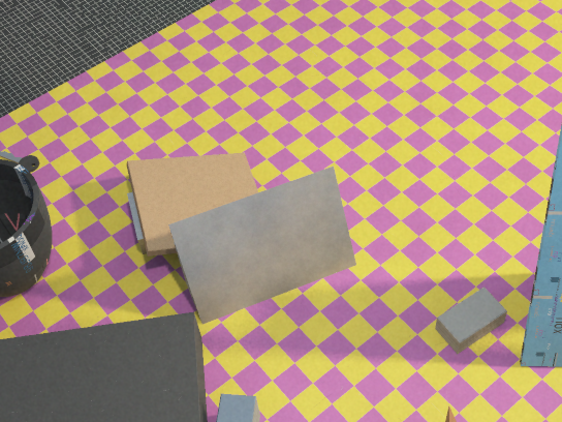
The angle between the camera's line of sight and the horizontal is 53 deg.
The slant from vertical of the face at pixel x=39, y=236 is 4 deg.
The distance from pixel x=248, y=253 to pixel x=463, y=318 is 17.2 centimetres.
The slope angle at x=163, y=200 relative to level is 16 deg.
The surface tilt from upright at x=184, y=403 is 90 deg.
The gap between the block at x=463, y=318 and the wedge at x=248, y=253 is 8.5 centimetres.
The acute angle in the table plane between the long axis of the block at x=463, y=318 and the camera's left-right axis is 33 deg.
